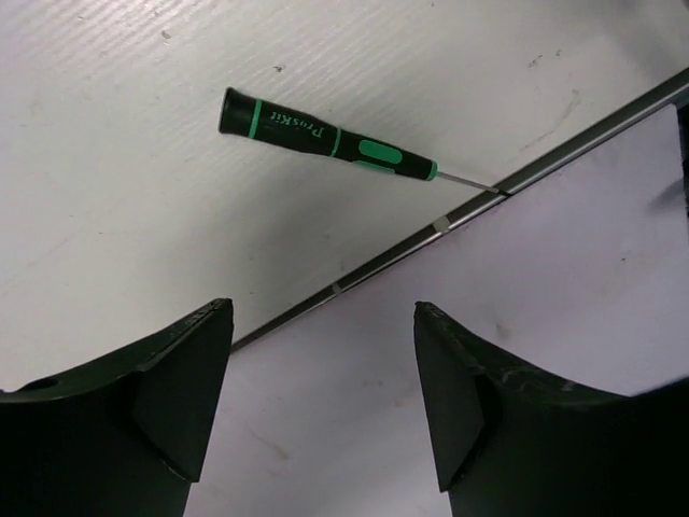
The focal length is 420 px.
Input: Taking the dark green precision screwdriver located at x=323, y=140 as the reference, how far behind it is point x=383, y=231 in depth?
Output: Approx. 39 mm.
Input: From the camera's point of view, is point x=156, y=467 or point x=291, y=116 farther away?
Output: Point x=291, y=116.
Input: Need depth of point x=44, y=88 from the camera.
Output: Approx. 166 mm.
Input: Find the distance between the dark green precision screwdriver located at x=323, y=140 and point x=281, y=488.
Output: Approx. 245 mm.
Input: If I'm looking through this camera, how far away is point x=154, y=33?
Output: Approx. 163 mm.
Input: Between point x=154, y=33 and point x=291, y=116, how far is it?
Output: Approx. 61 mm.
